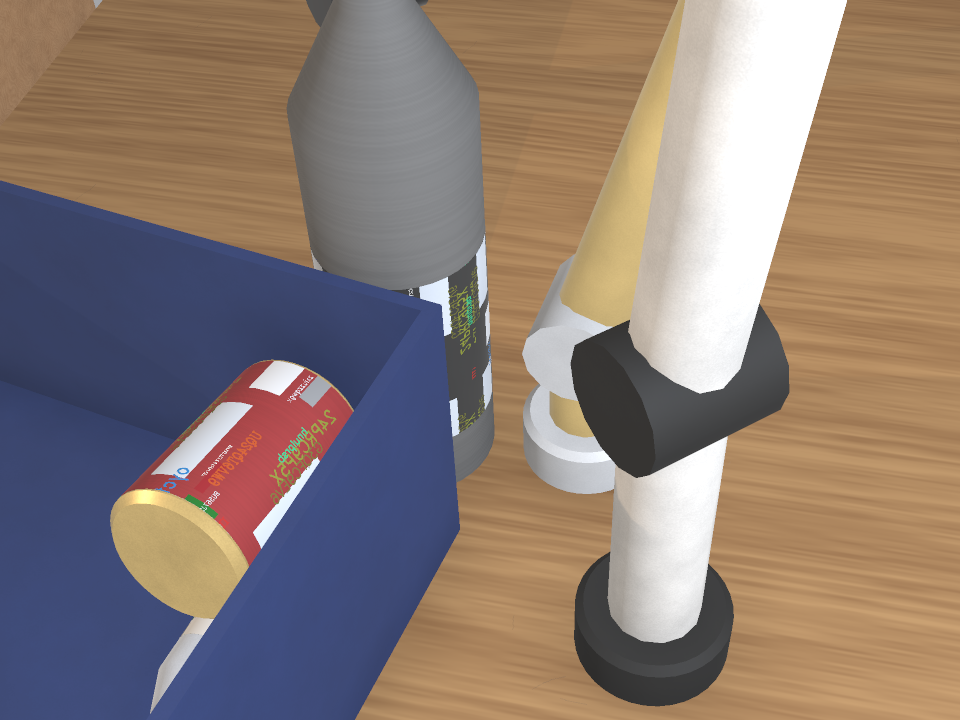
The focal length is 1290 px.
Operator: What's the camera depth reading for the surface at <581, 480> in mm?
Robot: roughly 707mm
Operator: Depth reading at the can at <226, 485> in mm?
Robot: roughly 557mm
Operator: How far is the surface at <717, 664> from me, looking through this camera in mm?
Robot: roughly 621mm
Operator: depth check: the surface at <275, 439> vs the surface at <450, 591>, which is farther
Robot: the surface at <450, 591>
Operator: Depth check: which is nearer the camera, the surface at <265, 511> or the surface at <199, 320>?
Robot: the surface at <265, 511>
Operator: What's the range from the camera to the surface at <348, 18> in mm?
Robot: roughly 542mm
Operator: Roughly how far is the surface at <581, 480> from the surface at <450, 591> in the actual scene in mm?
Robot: roughly 95mm
